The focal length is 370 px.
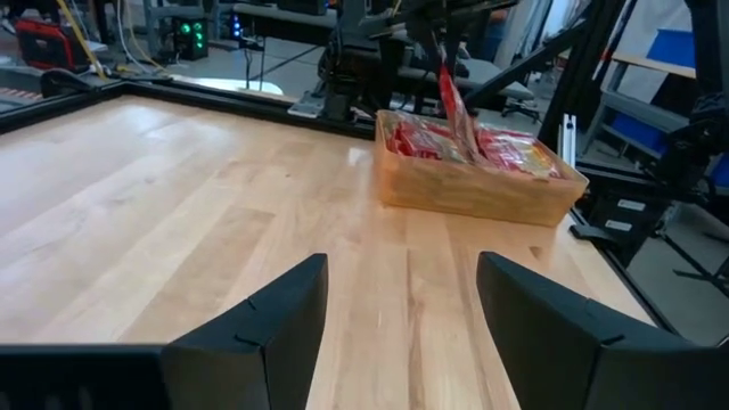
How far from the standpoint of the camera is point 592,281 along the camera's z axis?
0.381m

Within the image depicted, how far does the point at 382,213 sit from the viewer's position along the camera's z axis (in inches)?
16.96

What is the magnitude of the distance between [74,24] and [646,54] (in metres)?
3.836

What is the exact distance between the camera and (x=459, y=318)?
30.4 cm

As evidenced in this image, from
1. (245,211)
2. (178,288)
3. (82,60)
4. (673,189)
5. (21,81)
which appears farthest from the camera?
(82,60)

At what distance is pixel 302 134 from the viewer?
61.0 centimetres

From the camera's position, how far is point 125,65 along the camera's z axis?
136.20 inches

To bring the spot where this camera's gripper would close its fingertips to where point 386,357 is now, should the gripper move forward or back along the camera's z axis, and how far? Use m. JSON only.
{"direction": "forward", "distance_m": 0.150}

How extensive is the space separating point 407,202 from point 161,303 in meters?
0.277

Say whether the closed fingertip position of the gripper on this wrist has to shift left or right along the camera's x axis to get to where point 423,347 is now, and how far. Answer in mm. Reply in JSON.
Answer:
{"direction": "right", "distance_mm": 31}

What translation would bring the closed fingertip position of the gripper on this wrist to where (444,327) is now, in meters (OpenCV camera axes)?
(0.051, 0.075, 0.183)

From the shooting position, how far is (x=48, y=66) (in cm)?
317.7

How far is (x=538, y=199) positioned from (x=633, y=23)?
398.3 centimetres

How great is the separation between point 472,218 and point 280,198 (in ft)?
0.764

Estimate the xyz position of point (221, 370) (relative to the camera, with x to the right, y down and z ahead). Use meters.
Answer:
(-0.019, 0.021, 0.048)

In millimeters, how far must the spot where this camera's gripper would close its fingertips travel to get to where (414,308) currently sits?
208

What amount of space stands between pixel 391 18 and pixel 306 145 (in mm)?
224

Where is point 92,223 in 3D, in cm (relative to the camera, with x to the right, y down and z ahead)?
(-24.7, 1.3, 32.9)

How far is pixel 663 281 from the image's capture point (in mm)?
1961

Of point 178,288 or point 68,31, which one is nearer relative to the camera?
point 178,288

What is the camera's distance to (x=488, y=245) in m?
0.409

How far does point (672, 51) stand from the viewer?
2634 millimetres

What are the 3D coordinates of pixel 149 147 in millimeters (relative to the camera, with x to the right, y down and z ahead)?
(-284, -80, 478)

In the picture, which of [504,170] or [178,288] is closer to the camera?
[178,288]

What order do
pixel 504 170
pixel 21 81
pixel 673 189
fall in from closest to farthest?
pixel 504 170
pixel 673 189
pixel 21 81

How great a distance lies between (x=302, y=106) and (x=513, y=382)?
0.643 meters

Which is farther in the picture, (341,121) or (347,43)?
(341,121)
